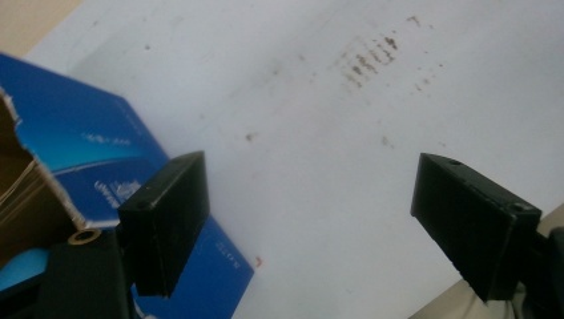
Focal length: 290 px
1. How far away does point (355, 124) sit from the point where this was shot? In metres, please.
0.305 m
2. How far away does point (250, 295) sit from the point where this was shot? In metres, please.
0.314 m
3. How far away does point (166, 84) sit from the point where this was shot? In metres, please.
0.321 m
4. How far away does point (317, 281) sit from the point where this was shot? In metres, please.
0.308 m
